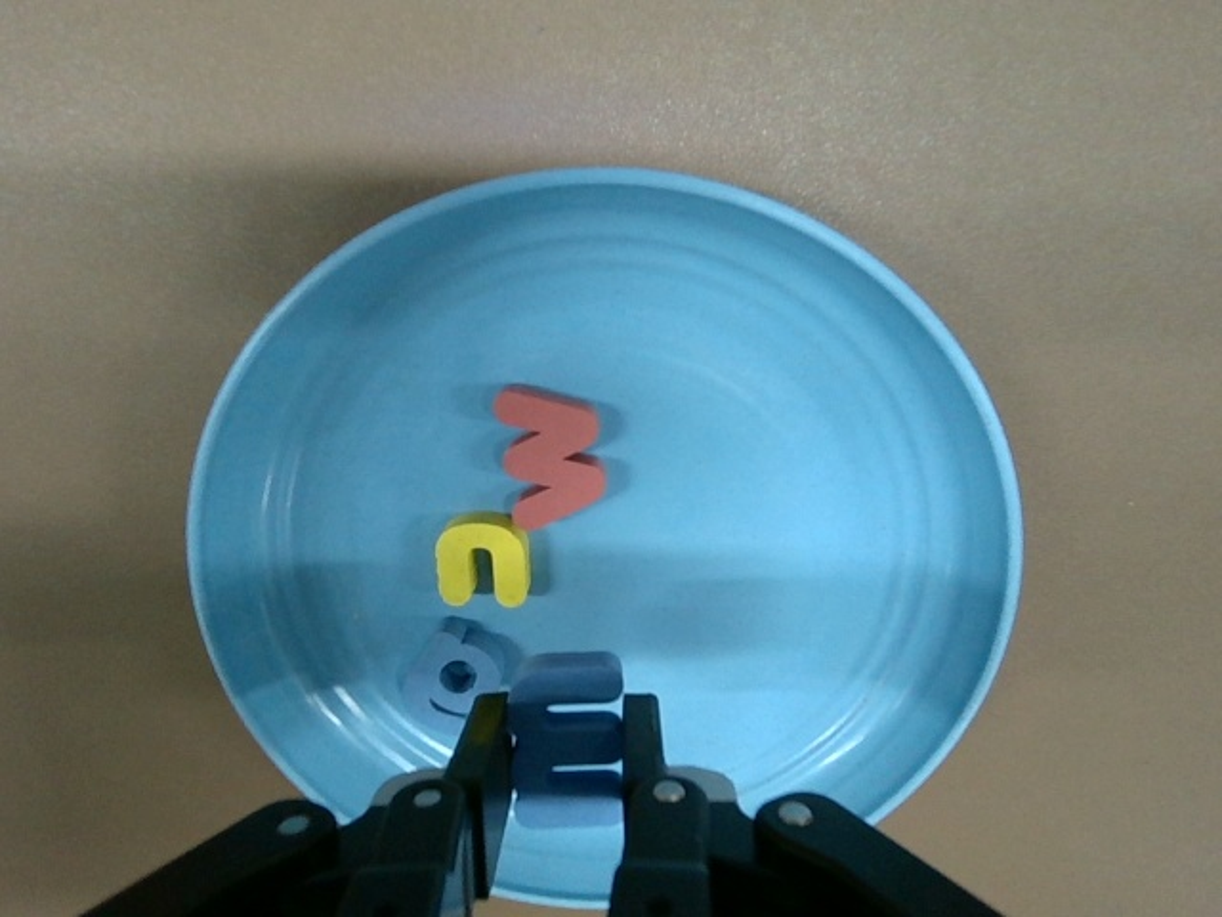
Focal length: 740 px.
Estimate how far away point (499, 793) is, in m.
0.139
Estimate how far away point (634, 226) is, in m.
0.157
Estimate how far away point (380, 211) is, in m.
0.170
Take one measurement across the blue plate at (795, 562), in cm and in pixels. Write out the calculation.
Actual size ≈ 18.6 cm
Opposite edges: (191, 492), (1016, 495)
Apparent size = √((1016 - 191)² + (495 - 492)²) = 825 px
